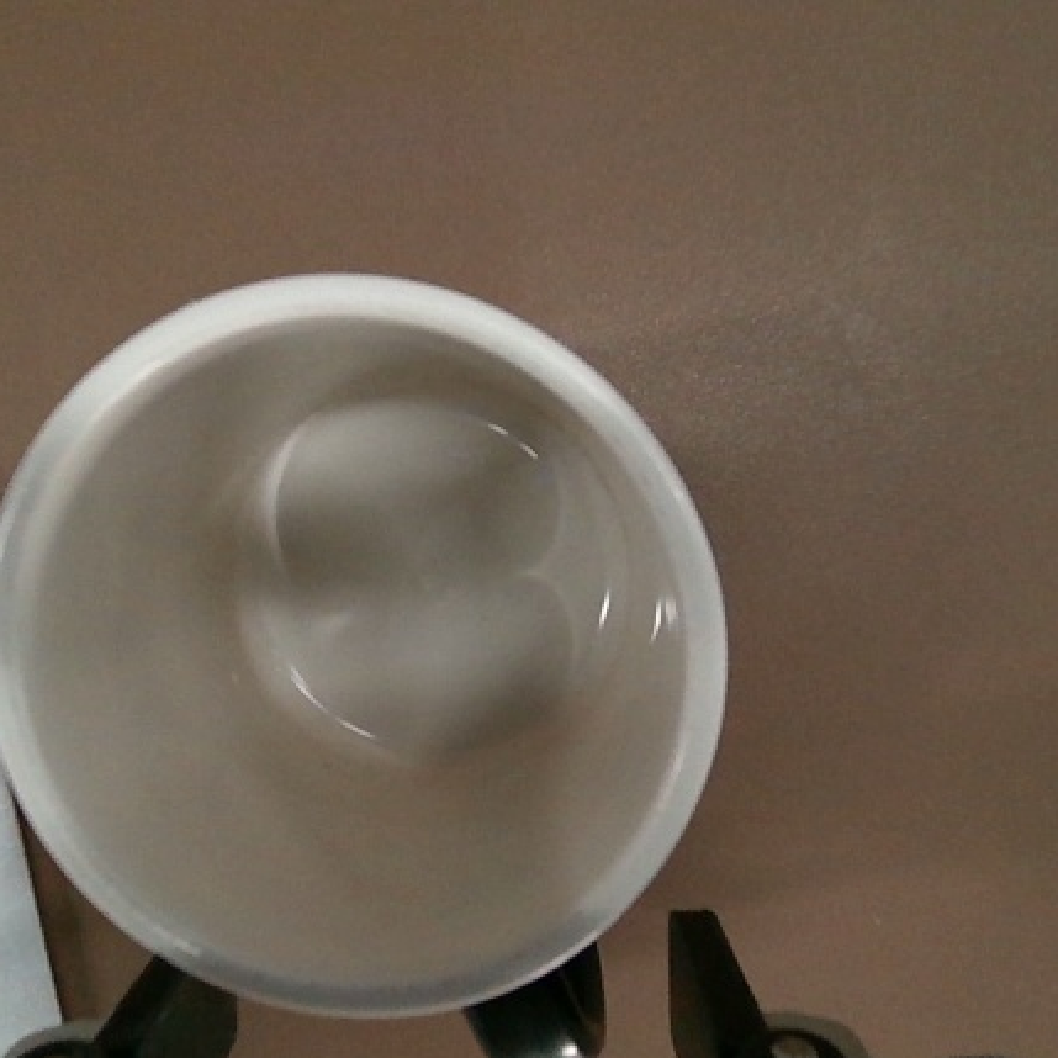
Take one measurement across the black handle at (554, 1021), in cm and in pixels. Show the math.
Actual size ≈ 2.3 cm
Endpoints: (487, 1056), (604, 997)
Size in the image = √((604 - 487)² + (1056 - 997)²) = 131 px
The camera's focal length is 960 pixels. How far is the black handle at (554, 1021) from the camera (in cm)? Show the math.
Distance = focal length × actual size / size in the image = 960 × 2.3 / 131 = 16.9 cm
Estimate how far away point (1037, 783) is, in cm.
20.7
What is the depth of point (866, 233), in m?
0.19
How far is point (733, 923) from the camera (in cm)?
21.5
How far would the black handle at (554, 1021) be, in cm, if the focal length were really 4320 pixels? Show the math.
Distance = focal length × actual size / size in the image = 4320 × 2.3 / 131 = 75.8 cm
